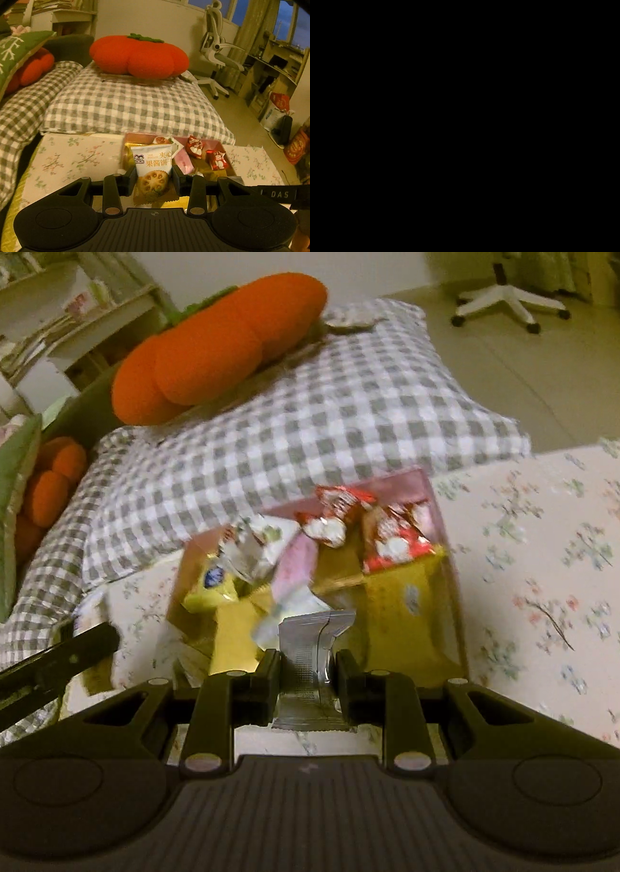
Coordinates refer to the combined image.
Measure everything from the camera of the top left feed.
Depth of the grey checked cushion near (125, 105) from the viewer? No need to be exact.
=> about 36 centimetres
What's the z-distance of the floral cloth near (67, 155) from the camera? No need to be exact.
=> about 29 centimetres
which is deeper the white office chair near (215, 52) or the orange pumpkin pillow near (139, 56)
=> the white office chair
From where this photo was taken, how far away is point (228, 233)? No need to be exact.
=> about 4 centimetres
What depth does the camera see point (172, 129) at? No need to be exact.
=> about 39 centimetres
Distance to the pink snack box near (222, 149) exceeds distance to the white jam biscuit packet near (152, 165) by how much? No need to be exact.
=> about 22 centimetres
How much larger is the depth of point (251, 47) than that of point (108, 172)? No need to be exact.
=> about 127 centimetres
